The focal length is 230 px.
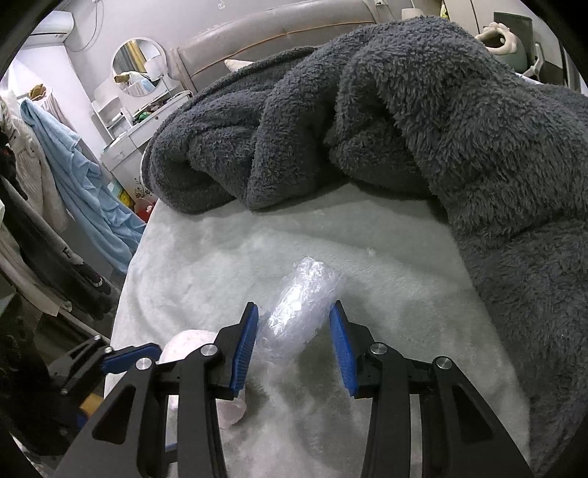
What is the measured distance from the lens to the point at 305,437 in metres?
0.10

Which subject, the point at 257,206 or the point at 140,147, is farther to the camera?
the point at 140,147

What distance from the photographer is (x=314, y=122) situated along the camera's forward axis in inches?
6.76

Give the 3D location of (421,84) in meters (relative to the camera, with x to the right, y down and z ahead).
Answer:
(0.063, -0.080, 0.075)

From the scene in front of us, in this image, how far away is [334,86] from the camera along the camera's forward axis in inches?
5.60

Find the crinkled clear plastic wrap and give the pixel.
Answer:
(298, 309)

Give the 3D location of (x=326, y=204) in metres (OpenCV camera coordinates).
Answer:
(0.034, -0.045, 0.228)

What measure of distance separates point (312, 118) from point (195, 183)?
0.593 feet

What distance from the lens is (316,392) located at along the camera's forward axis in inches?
4.57

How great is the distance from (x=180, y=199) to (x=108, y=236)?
0.92m

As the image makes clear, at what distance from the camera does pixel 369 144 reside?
0.471 feet

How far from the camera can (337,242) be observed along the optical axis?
191 millimetres

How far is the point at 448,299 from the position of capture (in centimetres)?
12.4

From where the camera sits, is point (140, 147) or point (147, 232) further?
point (140, 147)

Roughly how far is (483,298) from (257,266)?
0.612 feet

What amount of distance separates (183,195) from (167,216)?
114 mm

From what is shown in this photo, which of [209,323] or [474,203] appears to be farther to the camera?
[209,323]

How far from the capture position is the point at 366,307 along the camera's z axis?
0.470 feet
